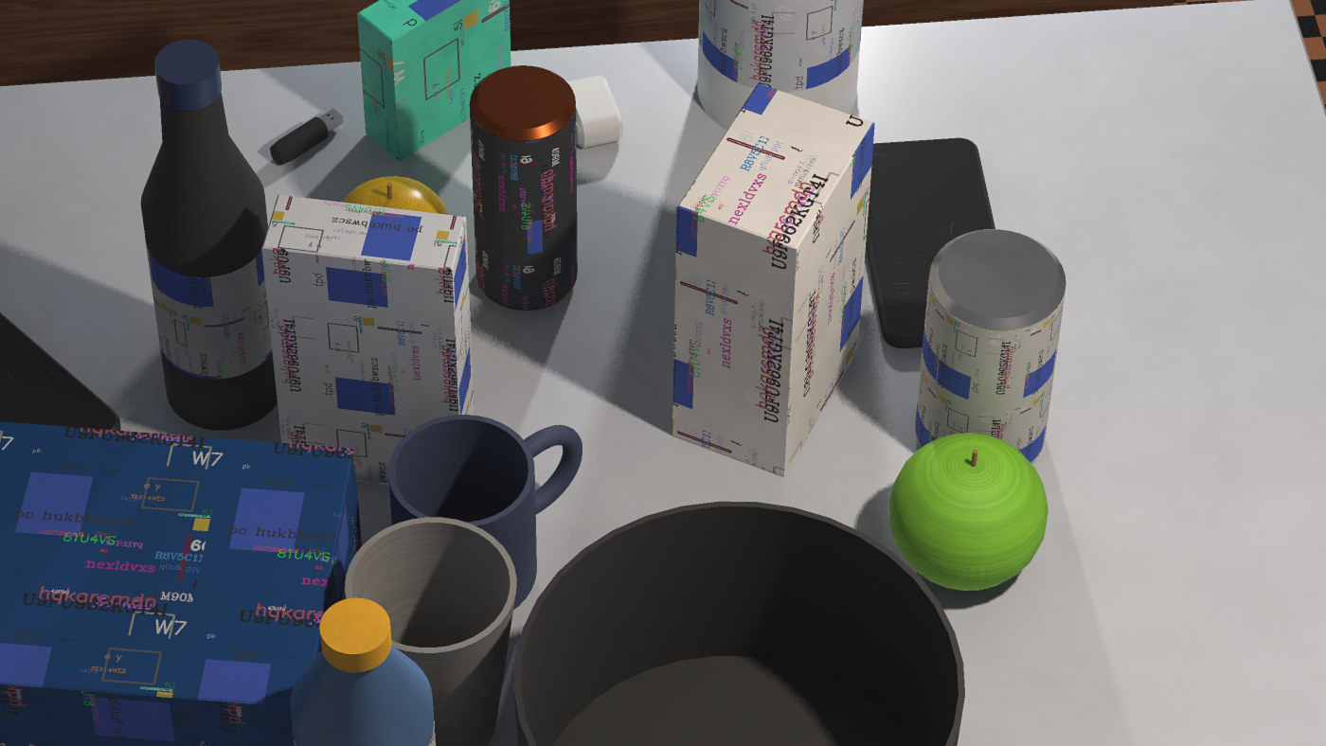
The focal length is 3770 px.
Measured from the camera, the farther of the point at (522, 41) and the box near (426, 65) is the point at (522, 41).
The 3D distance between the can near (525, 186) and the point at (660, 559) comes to 24 centimeters.
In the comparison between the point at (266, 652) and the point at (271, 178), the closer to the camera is the point at (266, 652).
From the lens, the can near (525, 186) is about 189 centimeters away.
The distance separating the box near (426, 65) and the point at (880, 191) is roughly 25 centimeters.
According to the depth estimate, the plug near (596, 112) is 203 centimeters from the camera.
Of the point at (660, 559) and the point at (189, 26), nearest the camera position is the point at (660, 559).
